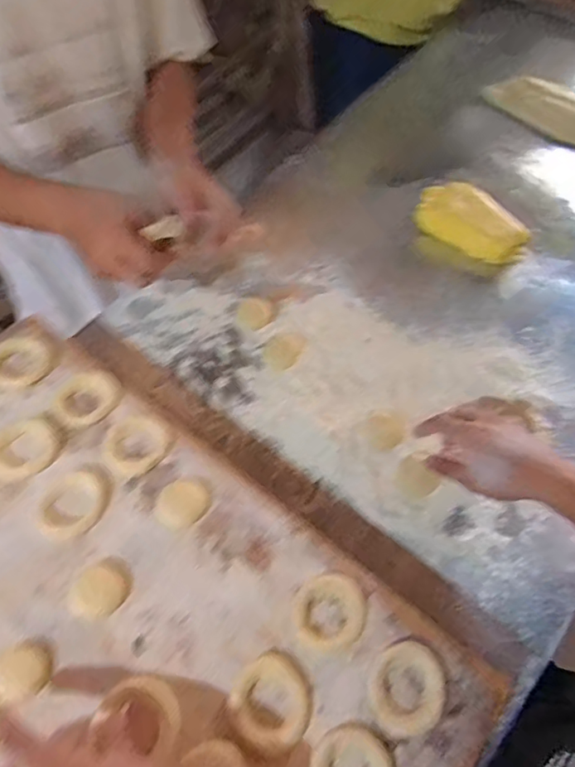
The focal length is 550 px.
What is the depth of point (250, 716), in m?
0.431
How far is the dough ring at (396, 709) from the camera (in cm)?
44.4
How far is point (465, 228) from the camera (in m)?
0.743
